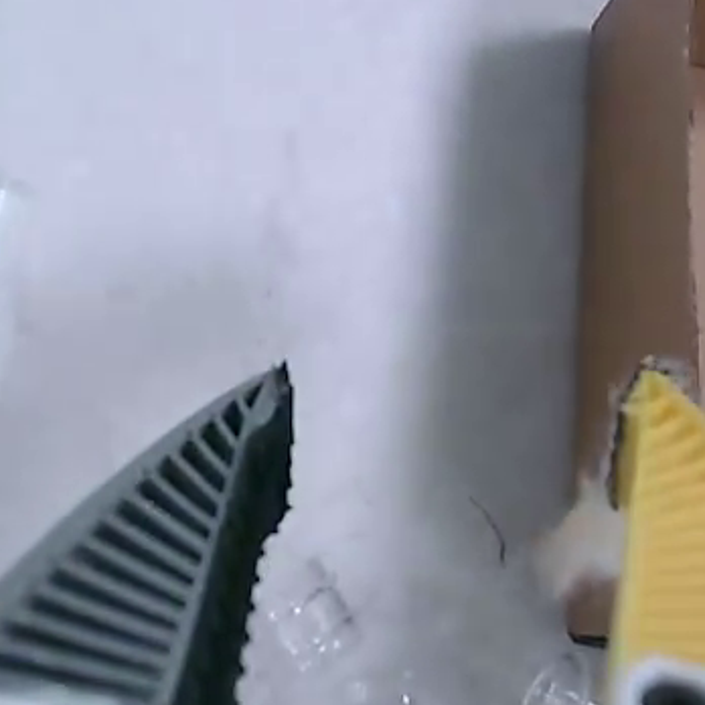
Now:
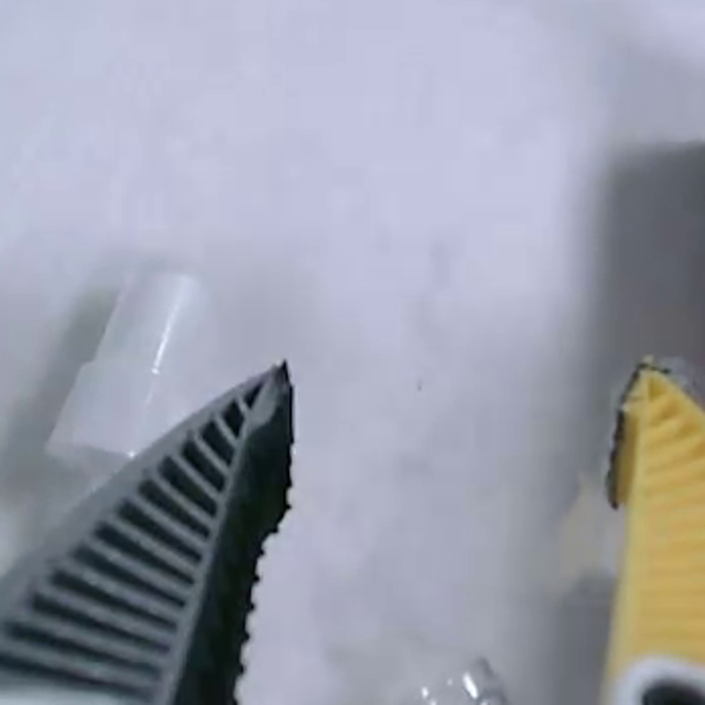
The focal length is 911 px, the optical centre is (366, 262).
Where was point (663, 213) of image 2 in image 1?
[527, 105]
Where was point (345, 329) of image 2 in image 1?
[189, 238]
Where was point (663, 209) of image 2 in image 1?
[527, 101]
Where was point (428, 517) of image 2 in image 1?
hidden
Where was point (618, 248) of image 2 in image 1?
[480, 143]
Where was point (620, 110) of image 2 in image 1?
out of view
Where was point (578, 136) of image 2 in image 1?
[441, 26]
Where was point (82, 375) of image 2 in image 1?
out of view
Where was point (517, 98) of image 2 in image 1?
out of view
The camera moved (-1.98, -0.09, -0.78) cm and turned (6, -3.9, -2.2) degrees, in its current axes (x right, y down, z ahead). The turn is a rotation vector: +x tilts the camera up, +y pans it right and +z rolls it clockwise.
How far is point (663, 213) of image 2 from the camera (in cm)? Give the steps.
Match in image 1: (527, 105)
Lens distortion: small
With the camera's turn undone = (527, 105) rotated by (-6, 3.9, 2.2) degrees = (594, 208)
Disparity in x = 594 - 663 = -69 px
Pixels from centre = 594 - 366 = 228 px
Depth = (focal length * move right - pixels from centre * move ahead) / disparity = (911 * (-1.98) - 228 * (-0.78)) / (-69) = (-1803.78 - (-177.84)) / (-69) = -1625.94 / (-69) = 23.6 cm
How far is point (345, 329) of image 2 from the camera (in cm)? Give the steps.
Match in image 1: (189, 238)
Lens distortion: small
With the camera's turn undone = (189, 238) rotated by (-6, 3.9, 2.2) degrees = (252, 328)
Disparity in x = 252 - 345 = -93 px
Pixels from centre = 252 - 366 = -114 px
Depth = (focal length * move right - pixels from centre * move ahead) / disparity = (911 * (-1.98) - (-114) * (-0.78)) / (-93) = (-1803.78 - 88.92) / (-93) = -1892.7 / (-93) = 20.4 cm
